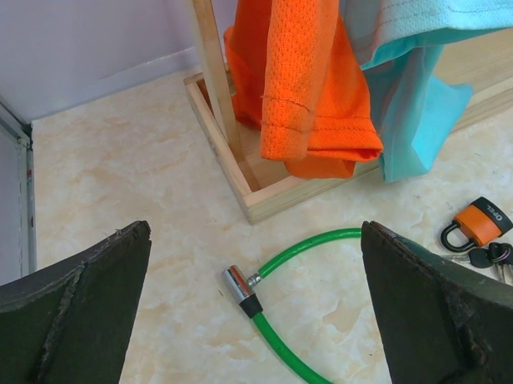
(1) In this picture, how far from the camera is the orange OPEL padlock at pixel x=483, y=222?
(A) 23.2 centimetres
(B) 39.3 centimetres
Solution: (B) 39.3 centimetres
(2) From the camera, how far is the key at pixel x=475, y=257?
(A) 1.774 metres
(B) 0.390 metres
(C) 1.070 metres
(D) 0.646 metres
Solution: (B) 0.390 metres
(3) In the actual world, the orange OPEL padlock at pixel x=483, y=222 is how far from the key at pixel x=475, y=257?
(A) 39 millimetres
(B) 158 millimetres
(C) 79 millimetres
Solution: (A) 39 millimetres
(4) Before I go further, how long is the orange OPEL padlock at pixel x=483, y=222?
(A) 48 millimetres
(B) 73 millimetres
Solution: (B) 73 millimetres
